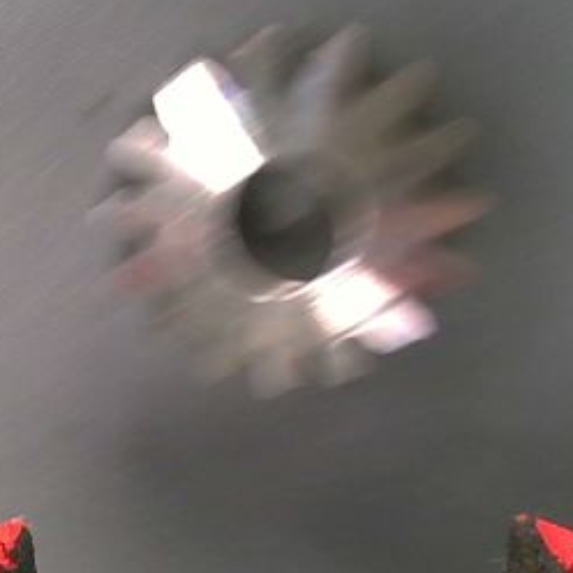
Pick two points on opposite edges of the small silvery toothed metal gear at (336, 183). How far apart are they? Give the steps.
Physical size ~ 4.8 cm
Endpoints: (139, 293), (452, 120)
Size in pixels = sqrt((452 - 139)**2 + (293 - 120)**2) = 358 px
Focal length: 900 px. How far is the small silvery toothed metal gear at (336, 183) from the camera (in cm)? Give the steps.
Depth = focal length * physical size / size in pixels = 900 * 4.8 / 358 = 12.1 cm
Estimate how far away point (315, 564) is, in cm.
14.7
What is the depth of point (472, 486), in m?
0.141
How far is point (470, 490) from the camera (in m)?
0.141
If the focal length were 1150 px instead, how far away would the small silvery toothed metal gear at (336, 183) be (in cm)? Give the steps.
Depth = focal length * physical size / size in pixels = 1150 * 4.8 / 358 = 15.4 cm
